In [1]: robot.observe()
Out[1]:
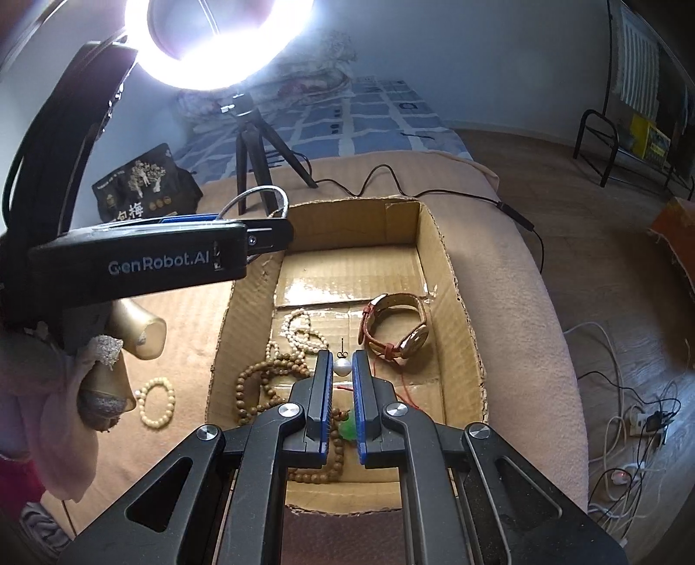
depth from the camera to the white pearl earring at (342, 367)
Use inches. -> about 4.7 inches
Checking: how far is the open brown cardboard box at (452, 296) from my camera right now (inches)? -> about 7.5 inches
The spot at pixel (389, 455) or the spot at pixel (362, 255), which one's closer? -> the spot at pixel (389, 455)
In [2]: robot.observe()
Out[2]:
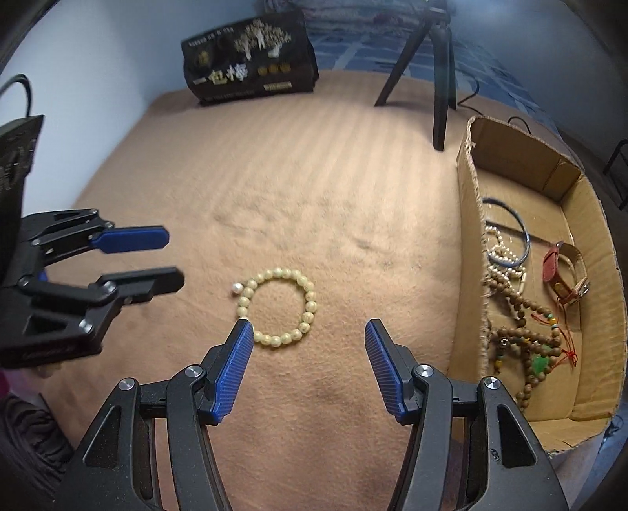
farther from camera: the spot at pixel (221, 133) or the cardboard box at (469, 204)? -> the spot at pixel (221, 133)
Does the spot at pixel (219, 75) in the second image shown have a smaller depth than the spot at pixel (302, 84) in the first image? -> yes
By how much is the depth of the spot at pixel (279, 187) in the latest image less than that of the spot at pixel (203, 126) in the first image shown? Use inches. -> 25.4 inches
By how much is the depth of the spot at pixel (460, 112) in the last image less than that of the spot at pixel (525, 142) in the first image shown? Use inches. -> 34.7 inches
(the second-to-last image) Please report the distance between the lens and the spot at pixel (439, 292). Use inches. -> about 8.6 inches
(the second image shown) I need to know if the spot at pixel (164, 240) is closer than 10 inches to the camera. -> yes
